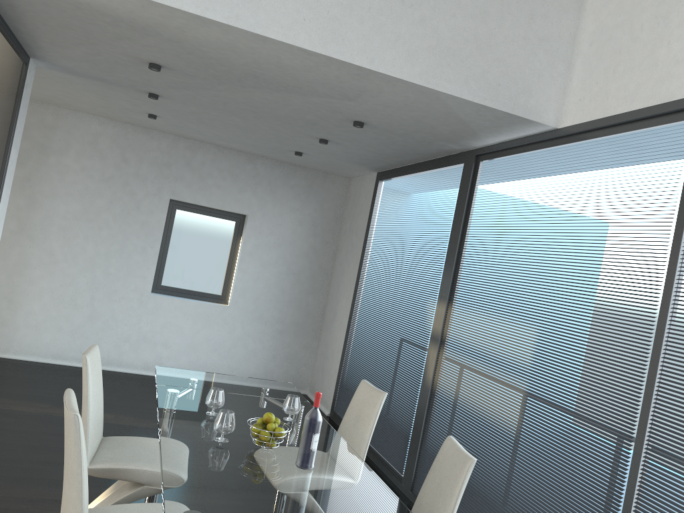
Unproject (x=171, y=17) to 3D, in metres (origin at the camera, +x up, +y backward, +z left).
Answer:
(1.22, -3.03, 0.87)

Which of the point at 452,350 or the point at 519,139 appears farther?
the point at 452,350

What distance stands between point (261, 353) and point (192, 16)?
15.6 feet

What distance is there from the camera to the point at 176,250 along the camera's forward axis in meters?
6.92

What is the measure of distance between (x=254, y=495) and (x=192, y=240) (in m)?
5.13

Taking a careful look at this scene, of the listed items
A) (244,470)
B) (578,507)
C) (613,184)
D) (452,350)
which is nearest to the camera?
(244,470)

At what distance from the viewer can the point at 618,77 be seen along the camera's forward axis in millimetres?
3213

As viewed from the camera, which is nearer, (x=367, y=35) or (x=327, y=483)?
(x=327, y=483)

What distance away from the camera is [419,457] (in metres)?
4.49

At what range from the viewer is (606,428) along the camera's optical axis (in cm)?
287

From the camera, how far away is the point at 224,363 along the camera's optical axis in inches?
273

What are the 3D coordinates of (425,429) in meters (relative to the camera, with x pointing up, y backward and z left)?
(-1.30, -4.43, -0.63)

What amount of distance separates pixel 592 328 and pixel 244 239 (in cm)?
463

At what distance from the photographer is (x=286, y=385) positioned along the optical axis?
13.5 feet

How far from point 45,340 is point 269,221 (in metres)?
2.75

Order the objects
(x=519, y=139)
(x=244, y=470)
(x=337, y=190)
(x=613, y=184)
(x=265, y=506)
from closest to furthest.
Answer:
(x=265, y=506)
(x=244, y=470)
(x=613, y=184)
(x=519, y=139)
(x=337, y=190)

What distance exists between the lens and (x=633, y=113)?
3.05 meters

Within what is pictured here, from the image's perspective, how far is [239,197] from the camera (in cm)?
690

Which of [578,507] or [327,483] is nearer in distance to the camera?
[327,483]

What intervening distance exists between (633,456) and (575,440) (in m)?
0.37

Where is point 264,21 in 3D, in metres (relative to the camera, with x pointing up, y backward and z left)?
(1.20, -3.03, 0.40)

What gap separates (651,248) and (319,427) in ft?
5.74

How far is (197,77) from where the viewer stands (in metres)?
4.08
